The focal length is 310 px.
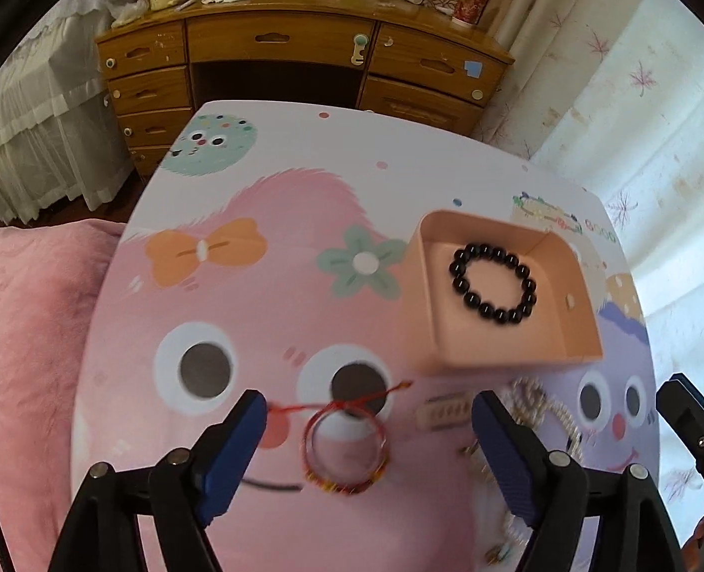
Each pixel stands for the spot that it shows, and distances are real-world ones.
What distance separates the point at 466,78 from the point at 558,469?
86.0cm

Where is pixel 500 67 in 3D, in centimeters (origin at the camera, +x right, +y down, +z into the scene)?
(36.4, -57.3, 57.2)

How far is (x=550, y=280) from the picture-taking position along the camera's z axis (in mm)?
280

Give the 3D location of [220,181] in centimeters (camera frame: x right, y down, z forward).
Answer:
(-13.1, -10.6, 27.6)

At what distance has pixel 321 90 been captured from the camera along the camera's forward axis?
2.376 feet

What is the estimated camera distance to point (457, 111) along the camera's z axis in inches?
28.73

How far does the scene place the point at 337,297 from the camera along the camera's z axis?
240mm

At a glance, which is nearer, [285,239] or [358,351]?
[358,351]

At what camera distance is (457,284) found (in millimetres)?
250

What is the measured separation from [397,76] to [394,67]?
28mm

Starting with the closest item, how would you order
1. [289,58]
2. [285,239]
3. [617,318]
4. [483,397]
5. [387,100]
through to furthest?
[483,397], [285,239], [617,318], [289,58], [387,100]

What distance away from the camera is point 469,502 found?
178mm

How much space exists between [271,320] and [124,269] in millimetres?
149

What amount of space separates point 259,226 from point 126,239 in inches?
5.31

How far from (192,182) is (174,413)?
219mm

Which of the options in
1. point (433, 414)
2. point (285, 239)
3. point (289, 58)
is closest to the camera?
point (433, 414)

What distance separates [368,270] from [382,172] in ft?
0.409

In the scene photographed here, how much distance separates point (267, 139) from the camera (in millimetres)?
314

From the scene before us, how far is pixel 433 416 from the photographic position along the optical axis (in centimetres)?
20.7

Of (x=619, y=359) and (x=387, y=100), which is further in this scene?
(x=387, y=100)

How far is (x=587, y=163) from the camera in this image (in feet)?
1.361

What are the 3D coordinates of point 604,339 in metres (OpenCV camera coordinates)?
(0.298, 0.056, 0.271)

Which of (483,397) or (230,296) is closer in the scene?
(483,397)
